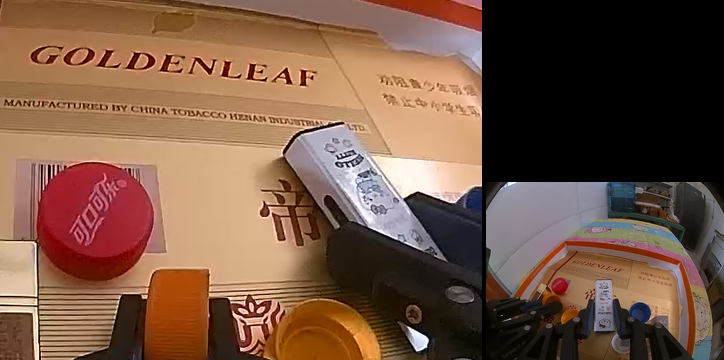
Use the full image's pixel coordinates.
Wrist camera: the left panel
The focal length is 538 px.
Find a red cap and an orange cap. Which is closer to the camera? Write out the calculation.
Red cap: at (94, 219), depth ≈ 13.0 cm
Orange cap: at (177, 329), depth ≈ 10.3 cm
Depths: 10.3 < 13.0
Answer: orange cap
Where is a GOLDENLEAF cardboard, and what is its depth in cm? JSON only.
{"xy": [172, 78], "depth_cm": 19.3}
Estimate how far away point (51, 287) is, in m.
0.130
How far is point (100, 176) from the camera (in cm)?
13.6
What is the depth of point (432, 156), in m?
0.203
